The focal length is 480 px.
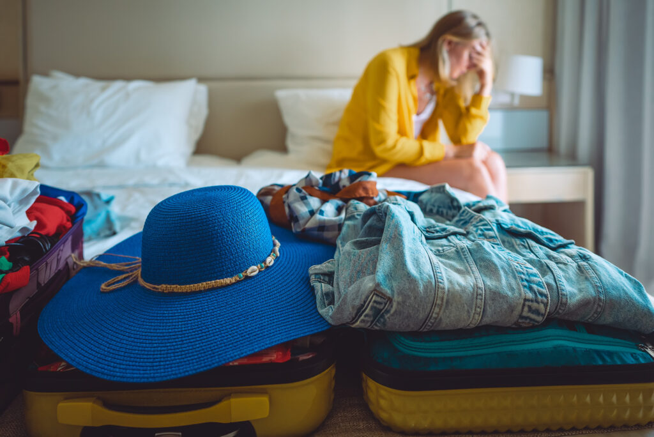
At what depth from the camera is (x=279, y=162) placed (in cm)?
206

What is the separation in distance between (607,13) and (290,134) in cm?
150

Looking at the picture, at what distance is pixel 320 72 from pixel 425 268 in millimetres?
1986

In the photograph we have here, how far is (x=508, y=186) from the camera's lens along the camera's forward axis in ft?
6.87

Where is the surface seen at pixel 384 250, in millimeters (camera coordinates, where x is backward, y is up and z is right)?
(-677, -45, 81)

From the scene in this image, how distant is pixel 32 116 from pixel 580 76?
2510 millimetres

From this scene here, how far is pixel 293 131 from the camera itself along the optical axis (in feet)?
7.35

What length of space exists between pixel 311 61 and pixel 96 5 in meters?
1.08

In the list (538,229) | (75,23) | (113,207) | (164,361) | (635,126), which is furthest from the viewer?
(75,23)

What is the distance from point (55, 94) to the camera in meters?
2.03

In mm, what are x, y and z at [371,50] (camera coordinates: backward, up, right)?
(-2412, 851, 225)

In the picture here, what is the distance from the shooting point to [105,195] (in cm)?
128

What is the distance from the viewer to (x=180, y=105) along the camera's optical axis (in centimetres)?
215

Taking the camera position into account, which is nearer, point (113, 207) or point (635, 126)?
point (113, 207)

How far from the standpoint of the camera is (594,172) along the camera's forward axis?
2.25 metres

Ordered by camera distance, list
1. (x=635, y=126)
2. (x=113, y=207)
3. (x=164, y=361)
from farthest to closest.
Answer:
(x=635, y=126) > (x=113, y=207) > (x=164, y=361)

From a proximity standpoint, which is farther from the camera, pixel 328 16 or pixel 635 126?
pixel 328 16

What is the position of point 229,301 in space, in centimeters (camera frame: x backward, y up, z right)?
(-70, -12, -14)

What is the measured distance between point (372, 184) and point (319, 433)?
1.85ft

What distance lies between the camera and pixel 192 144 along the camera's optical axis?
2.23 metres

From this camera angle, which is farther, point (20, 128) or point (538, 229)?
point (20, 128)

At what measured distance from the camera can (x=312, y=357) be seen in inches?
25.3

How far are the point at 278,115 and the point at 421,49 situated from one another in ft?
2.58
